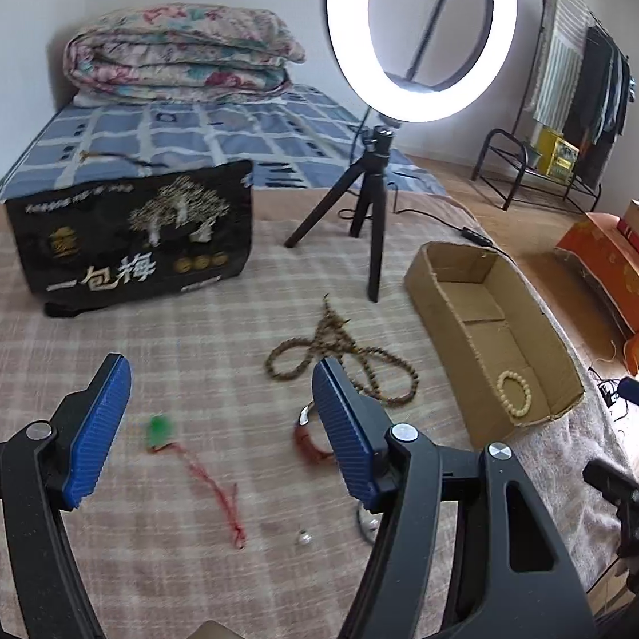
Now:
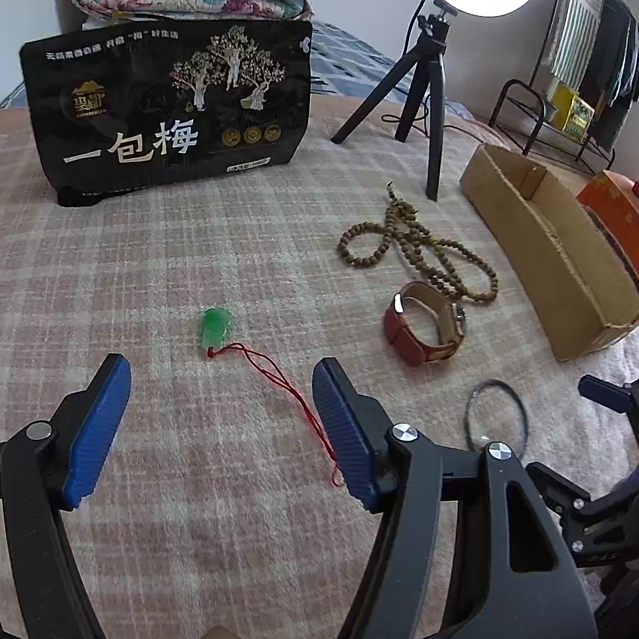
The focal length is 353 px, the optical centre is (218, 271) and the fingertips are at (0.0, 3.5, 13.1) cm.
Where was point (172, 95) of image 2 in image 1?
[132, 234]
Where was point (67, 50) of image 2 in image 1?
[42, 203]
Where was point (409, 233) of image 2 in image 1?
[335, 345]
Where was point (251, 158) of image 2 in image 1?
[203, 278]
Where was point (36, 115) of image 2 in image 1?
[21, 251]
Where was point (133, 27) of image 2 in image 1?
[95, 183]
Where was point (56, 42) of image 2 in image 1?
[33, 198]
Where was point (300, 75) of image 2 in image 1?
[243, 208]
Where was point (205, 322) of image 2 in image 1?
[152, 426]
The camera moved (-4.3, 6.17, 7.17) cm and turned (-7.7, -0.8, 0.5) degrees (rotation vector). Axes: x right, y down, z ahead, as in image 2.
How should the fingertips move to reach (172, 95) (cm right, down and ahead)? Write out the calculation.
Match in image 1: (132, 234)
Lens distortion: too large to triangulate
Depth ≈ 25.1 cm
Right of the camera ≈ -3.6 cm
Down from the camera ≈ -13.8 cm
Offset = (right, down, depth) - fingertips = (-3.6, -13.8, 25.1) - (0.0, 3.5, 13.1) = (-3.6, -17.3, 12.0) cm
Is that point where the fingertips would close? no
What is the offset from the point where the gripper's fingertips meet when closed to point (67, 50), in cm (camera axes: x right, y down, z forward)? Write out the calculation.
Match in image 1: (42, 203)
Lens distortion: too large to triangulate
Depth ≈ 19.6 cm
Right of the camera ≈ -10.6 cm
Down from the camera ≈ -15.6 cm
Offset = (right, down, depth) - fingertips = (-10.6, -15.6, 19.6) - (0.0, 3.5, 13.1) = (-10.6, -19.1, 6.5) cm
Is that point where the fingertips would close? no
